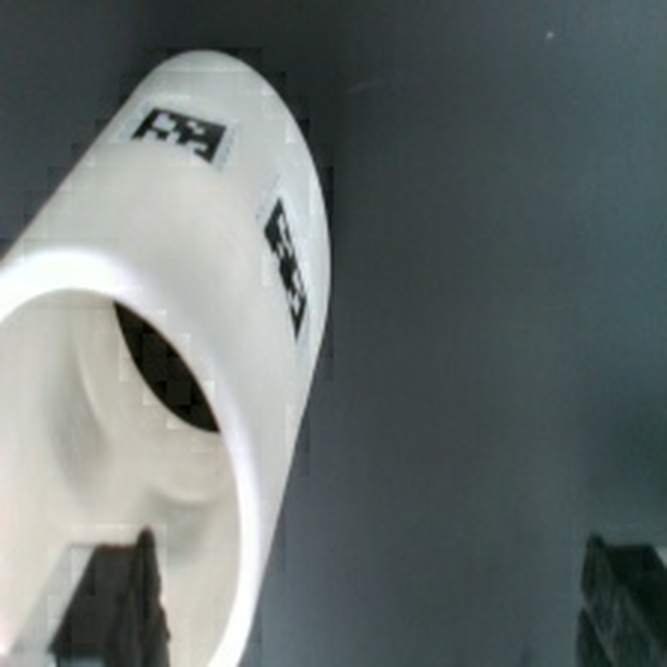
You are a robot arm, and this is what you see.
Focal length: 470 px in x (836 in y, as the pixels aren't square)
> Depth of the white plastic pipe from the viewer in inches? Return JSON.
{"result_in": 4.1}
